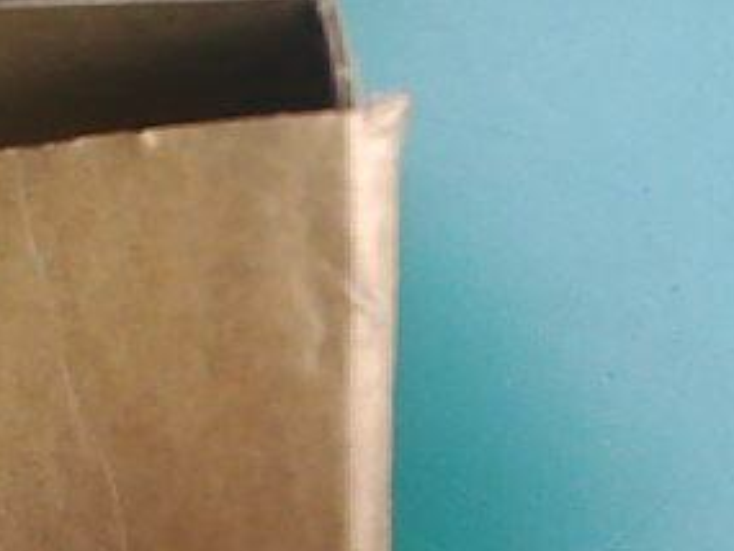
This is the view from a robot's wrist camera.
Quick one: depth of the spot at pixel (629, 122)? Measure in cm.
21.6 cm
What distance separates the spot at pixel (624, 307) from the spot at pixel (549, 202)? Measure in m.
0.021 m
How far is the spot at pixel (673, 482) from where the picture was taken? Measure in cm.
21.6 cm
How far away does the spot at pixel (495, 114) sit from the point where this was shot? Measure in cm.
21.7 cm
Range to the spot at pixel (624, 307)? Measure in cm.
21.6 cm
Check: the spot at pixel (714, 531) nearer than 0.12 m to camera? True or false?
false
